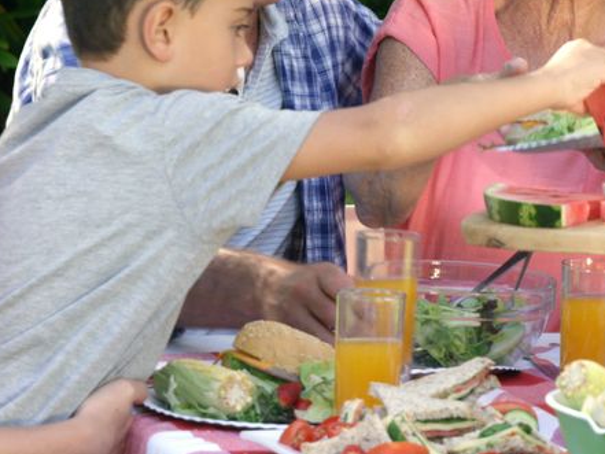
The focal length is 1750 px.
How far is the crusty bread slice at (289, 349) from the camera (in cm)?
306.2
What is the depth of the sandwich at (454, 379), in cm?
276.2
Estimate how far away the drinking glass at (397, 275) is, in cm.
314.5
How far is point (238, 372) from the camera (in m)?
2.90
